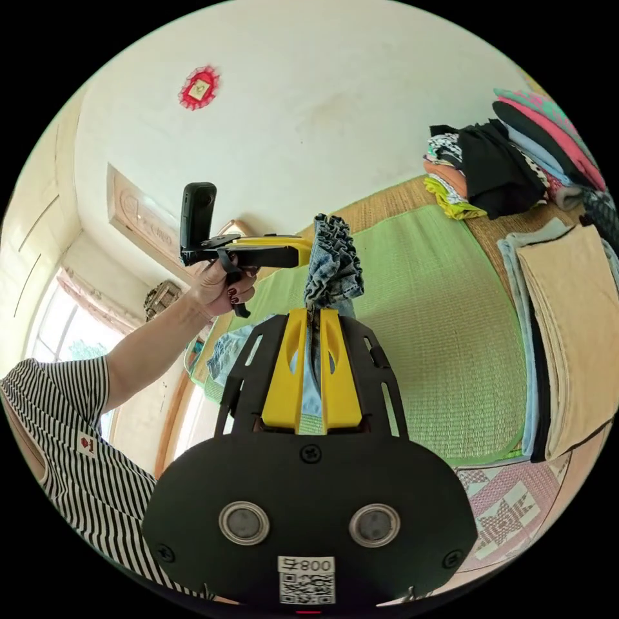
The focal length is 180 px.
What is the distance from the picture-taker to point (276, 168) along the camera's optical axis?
2.833 ft

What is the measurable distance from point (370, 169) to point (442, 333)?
0.937 meters

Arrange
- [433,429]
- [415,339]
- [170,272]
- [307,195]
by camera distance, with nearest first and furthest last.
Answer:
[433,429]
[415,339]
[307,195]
[170,272]

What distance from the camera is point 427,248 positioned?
19.10 inches

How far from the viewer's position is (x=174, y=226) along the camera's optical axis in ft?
4.703

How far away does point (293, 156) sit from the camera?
786mm

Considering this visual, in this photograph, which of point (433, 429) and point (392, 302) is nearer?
point (433, 429)

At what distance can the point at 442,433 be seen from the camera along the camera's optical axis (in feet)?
0.807

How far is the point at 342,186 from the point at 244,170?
63.5 centimetres

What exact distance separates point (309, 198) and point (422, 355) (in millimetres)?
1087

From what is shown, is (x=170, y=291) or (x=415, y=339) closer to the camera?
(x=415, y=339)

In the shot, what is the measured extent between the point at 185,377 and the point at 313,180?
3.874 meters

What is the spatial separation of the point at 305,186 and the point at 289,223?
319mm

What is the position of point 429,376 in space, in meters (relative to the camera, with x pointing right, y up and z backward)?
(0.254, -0.132, -0.326)

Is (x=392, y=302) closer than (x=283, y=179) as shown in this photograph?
Yes

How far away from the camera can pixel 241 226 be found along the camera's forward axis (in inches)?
48.35

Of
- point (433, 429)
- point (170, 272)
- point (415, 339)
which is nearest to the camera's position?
point (433, 429)

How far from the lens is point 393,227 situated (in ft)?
2.064

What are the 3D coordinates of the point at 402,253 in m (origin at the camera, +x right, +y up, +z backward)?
(0.306, 0.206, -0.542)

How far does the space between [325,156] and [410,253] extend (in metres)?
0.750

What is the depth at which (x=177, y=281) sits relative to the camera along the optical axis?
2364 millimetres

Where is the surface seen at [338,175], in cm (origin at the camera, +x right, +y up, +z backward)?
(15.1, 79.5, -84.6)

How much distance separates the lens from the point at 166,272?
2176 mm
